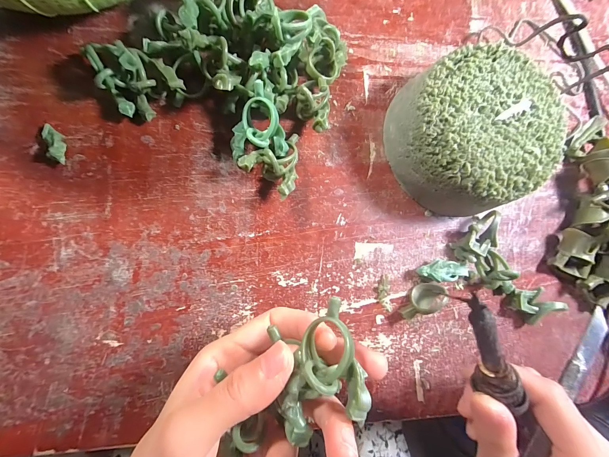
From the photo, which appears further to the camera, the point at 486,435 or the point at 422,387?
the point at 422,387

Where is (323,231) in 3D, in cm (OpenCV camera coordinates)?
(1.3, 0.2, 19.3)

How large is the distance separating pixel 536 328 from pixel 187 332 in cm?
26.1

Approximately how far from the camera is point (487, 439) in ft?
0.452

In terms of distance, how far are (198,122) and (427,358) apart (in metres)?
0.232

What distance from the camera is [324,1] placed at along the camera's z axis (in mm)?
203

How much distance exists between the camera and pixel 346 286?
0.193 m

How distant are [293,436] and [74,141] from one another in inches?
8.14

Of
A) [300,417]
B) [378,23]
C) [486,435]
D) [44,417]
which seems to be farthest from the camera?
[378,23]

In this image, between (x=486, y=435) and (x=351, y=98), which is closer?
(x=486, y=435)

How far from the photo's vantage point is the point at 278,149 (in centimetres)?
18.2

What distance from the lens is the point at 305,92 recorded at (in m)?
0.173

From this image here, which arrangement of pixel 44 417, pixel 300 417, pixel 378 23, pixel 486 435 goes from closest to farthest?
pixel 300 417 → pixel 486 435 → pixel 44 417 → pixel 378 23

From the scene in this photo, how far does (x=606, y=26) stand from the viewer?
240 millimetres

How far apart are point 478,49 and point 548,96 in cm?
5.3

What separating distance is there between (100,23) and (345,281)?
0.237 meters

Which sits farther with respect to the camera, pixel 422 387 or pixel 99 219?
pixel 422 387

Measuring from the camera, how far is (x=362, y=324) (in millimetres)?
193

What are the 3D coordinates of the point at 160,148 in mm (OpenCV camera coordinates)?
(-95, -53, 180)

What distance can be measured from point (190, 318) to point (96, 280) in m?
0.062

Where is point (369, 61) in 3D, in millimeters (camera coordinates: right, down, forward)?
(49, -126, 206)

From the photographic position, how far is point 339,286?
0.193m

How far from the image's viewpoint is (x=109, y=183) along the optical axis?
0.174 meters
